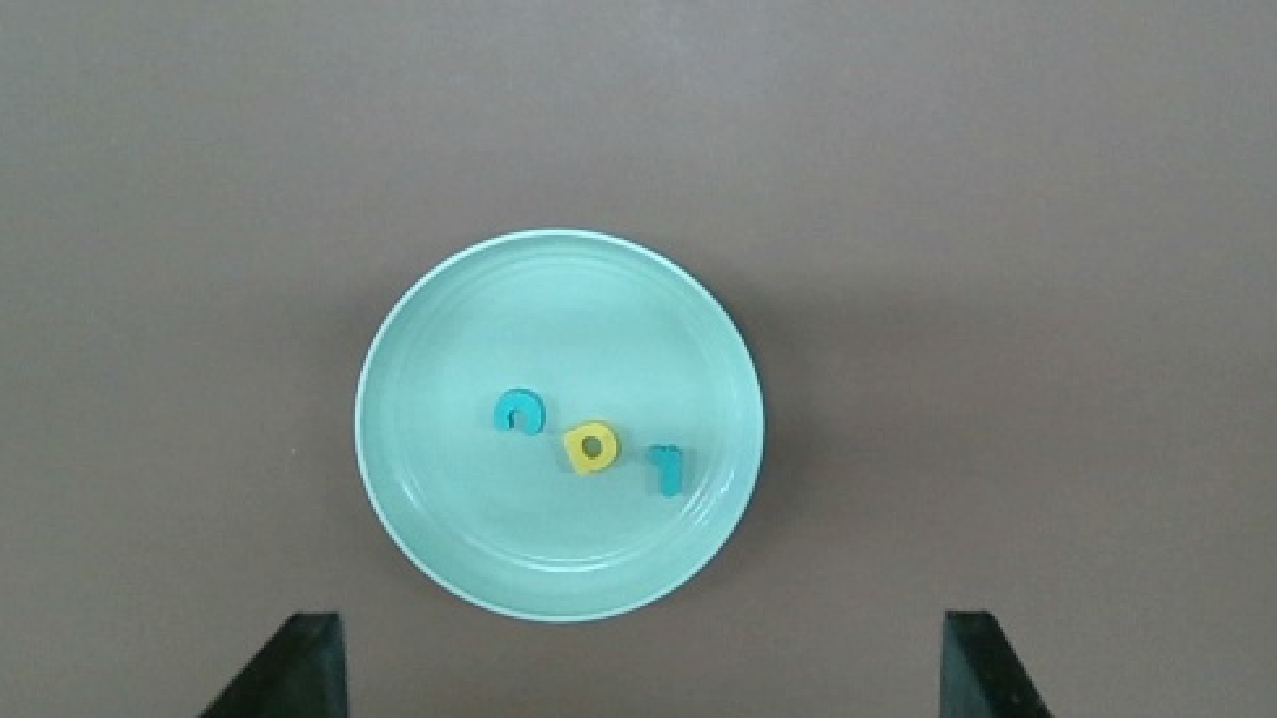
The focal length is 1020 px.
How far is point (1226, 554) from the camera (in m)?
0.541
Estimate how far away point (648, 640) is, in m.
0.534
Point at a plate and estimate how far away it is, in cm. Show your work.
Location: (583, 319)
Edge pixels: (356, 425), (761, 425)
Span in the image = 761 − 356 = 405 px
True span ≈ 19.7 cm
Distance from the camera = focal length × true span ÷ span in the image = 1020 × 19.7 ÷ 405 = 49.6 cm
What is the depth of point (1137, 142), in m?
0.512
